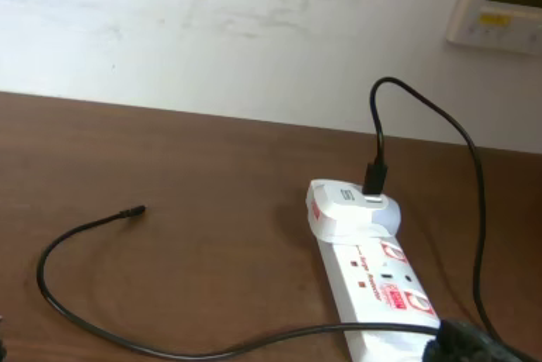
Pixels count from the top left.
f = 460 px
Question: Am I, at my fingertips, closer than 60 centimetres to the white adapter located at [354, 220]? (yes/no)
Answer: Yes.

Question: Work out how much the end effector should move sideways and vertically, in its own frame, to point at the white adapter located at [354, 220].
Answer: 10.6 centimetres right, 11.4 centimetres down.

